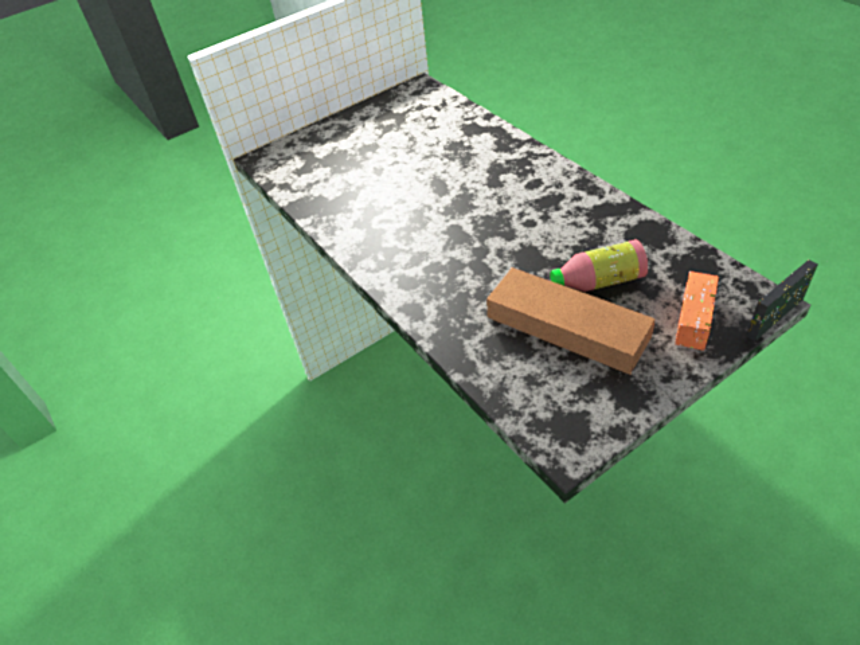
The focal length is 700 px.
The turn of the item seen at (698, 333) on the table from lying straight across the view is 69°.
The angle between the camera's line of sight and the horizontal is 47°.
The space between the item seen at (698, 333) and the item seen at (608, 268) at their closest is 6.3 cm.
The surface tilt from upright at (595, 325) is 90°.
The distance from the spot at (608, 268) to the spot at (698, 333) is 17.3 cm.
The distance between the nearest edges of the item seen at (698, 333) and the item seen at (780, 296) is 5.5 cm.
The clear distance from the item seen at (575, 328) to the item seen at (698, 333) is 3.5 cm.
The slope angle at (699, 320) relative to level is 1°.
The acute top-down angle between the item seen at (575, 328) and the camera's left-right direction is 33°.
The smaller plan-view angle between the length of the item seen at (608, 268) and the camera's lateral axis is 14°.
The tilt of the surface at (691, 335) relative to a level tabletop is 90°.
